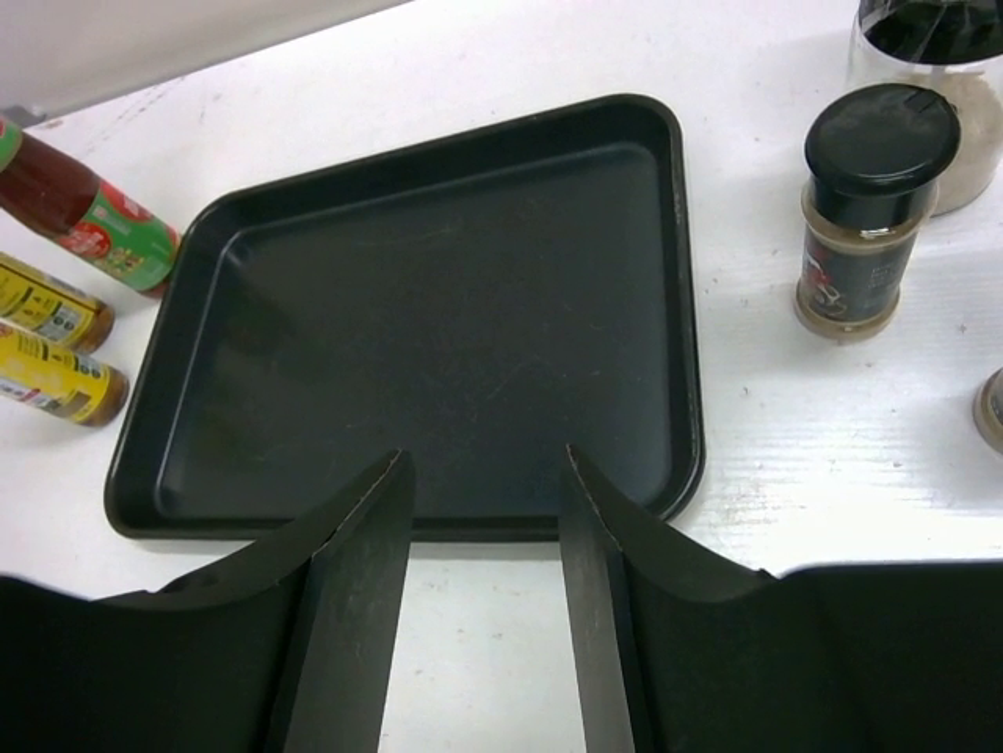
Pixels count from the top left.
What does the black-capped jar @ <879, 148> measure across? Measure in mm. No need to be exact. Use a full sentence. The physical width of the black-capped jar @ <879, 148> comes out to 39 mm.
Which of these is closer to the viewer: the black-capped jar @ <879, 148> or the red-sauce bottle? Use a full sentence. Between the black-capped jar @ <879, 148> and the red-sauce bottle, the lens is nearest to the black-capped jar.
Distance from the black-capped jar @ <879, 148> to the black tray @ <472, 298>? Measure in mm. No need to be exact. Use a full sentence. The estimated distance from the black-capped jar @ <879, 148> to the black tray @ <472, 298> is 212 mm.
